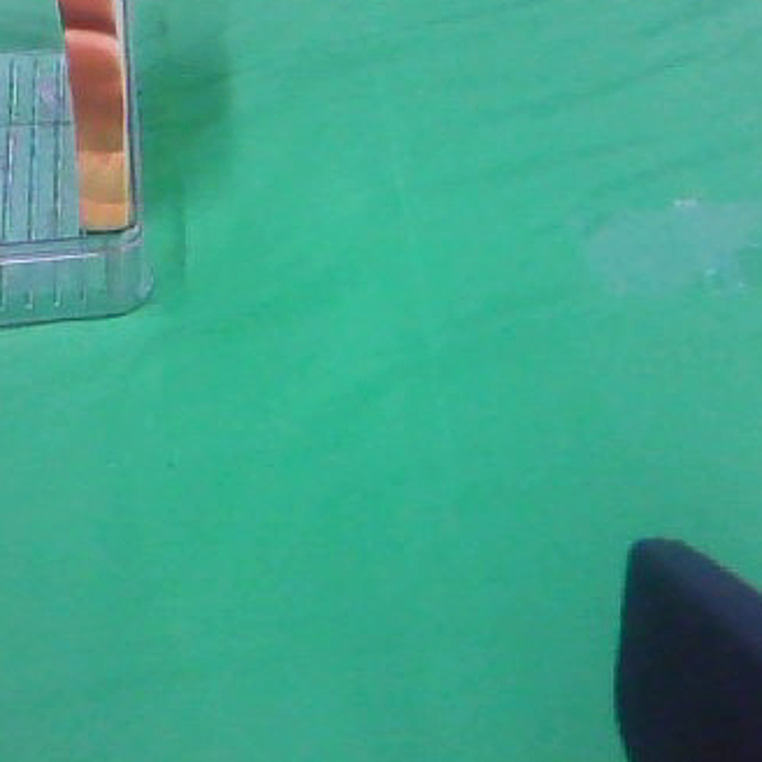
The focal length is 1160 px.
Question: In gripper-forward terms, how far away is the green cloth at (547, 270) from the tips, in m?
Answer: 0.344 m

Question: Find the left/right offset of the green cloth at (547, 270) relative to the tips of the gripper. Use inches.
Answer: 4.9 in to the right

